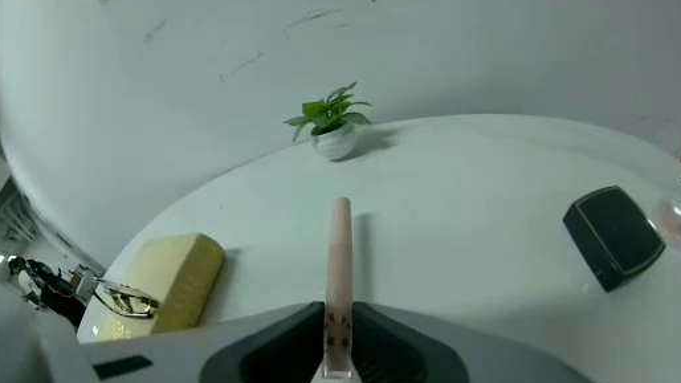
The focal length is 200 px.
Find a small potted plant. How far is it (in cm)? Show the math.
Location: (331, 134)
Edges: (321, 99), (345, 154)
Size in the image = √((345 − 321)² + (154 − 99)²) = 60 px
Actual size ≈ 7.3 cm
Distance from the camera = focal length × actual size / size in the image = 200 × 7.3 / 60 = 24.3 cm
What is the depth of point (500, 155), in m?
0.17
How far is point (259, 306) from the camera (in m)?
0.15
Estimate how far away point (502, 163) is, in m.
0.16
